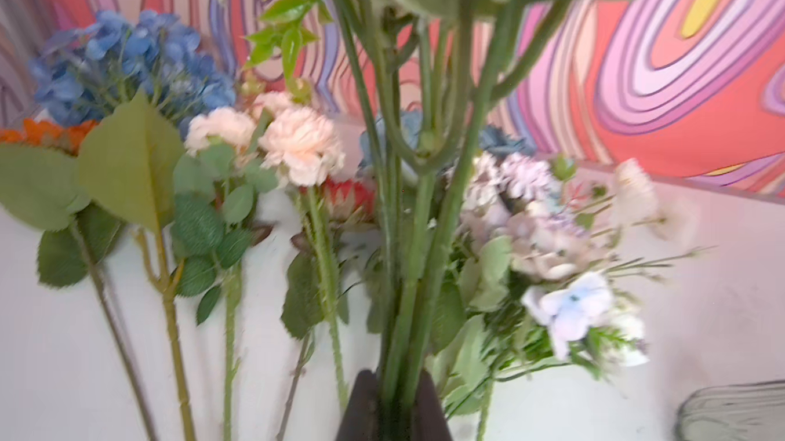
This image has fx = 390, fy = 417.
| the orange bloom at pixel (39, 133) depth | 333 millimeters |
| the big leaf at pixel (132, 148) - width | 91 millimeters |
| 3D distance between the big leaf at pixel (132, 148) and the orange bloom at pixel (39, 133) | 75 millimeters |
